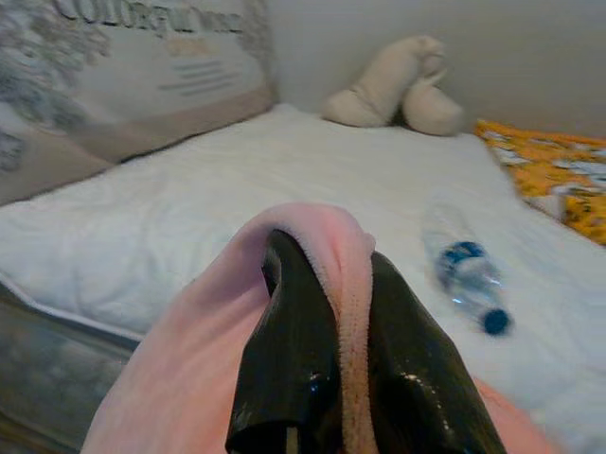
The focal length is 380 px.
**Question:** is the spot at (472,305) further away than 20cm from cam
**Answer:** yes

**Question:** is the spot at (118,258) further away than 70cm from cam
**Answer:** no

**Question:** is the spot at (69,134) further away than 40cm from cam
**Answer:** yes

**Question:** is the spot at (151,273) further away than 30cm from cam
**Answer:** yes

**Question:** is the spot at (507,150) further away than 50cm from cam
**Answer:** yes

